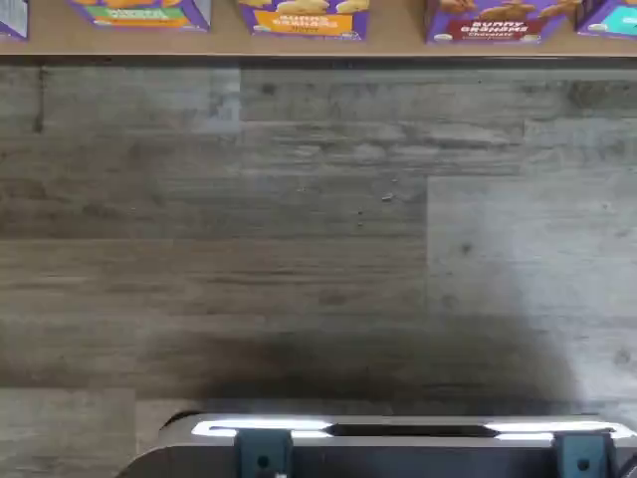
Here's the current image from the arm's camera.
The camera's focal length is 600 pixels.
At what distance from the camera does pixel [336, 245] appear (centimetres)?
79.3 centimetres

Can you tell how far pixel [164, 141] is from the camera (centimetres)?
79.7 centimetres

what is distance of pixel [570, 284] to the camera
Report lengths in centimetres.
78.7 centimetres

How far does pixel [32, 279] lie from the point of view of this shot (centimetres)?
80.5 centimetres

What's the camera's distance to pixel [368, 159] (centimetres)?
79.1 centimetres

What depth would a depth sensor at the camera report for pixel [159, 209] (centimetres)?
79.9 centimetres

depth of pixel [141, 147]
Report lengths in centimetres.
79.8 centimetres

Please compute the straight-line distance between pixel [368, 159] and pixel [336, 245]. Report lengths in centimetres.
12.0 centimetres

